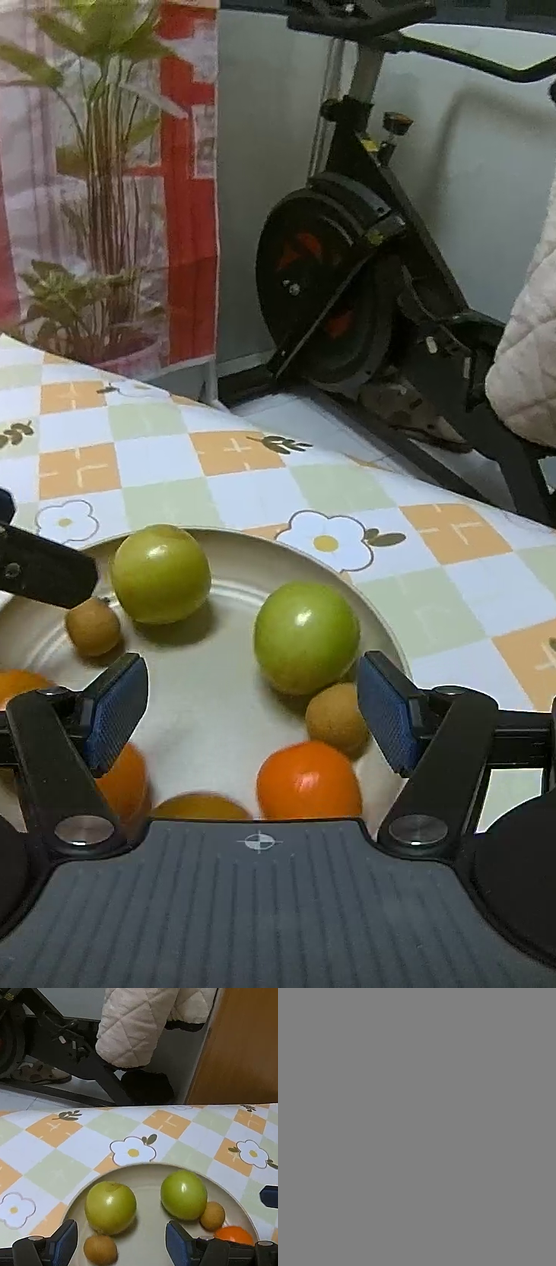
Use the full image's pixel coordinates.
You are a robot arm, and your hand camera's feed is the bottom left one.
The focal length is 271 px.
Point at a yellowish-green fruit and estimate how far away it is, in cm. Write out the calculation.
Position in the image: (110, 1207)
Edges: (107, 1235), (113, 1182)
Span in the image = √((113 - 107)² + (1235 - 1182)²) = 53 px
True span ≈ 4.7 cm
Distance = focal length × true span / span in the image = 271 × 4.7 / 53 = 24.0 cm
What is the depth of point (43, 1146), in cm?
32.4
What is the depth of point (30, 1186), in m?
0.28
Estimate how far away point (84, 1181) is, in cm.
29.8
